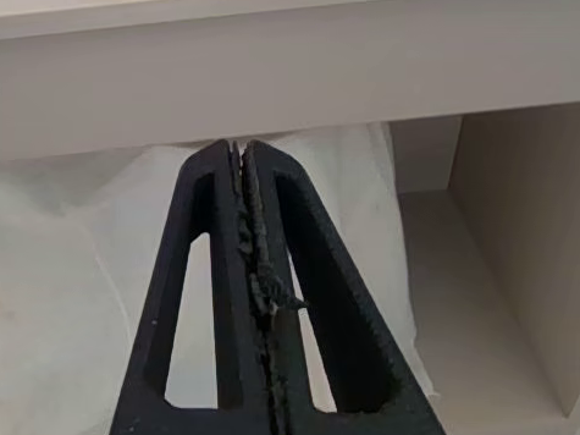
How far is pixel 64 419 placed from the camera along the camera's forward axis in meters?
0.73

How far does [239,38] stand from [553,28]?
0.18 metres

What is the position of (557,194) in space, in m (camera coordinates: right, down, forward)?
(0.244, -0.022, 0.780)

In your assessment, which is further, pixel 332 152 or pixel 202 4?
pixel 332 152

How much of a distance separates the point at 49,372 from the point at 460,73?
453 millimetres

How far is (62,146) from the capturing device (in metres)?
0.47

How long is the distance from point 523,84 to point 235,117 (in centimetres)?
17.8

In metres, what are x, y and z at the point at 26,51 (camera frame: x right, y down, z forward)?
(-0.144, -0.090, 0.416)

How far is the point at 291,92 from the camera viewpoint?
474 millimetres

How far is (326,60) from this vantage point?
462mm

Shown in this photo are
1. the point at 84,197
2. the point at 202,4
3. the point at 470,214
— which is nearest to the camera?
the point at 202,4

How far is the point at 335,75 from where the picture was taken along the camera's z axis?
1.547 feet

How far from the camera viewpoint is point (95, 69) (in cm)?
43.3

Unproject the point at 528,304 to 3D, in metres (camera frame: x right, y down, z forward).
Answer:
(0.240, 0.089, 0.859)

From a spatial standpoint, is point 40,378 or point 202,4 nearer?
point 202,4

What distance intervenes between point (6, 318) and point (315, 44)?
0.39m

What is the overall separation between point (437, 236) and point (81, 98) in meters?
0.61

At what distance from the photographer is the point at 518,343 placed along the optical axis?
87.0 cm

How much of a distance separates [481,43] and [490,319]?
0.47m

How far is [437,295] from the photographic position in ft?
2.99

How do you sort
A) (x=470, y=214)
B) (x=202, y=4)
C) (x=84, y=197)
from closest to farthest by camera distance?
(x=202, y=4)
(x=84, y=197)
(x=470, y=214)

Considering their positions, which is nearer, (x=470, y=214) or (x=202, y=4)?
(x=202, y=4)

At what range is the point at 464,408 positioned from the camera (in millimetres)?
815
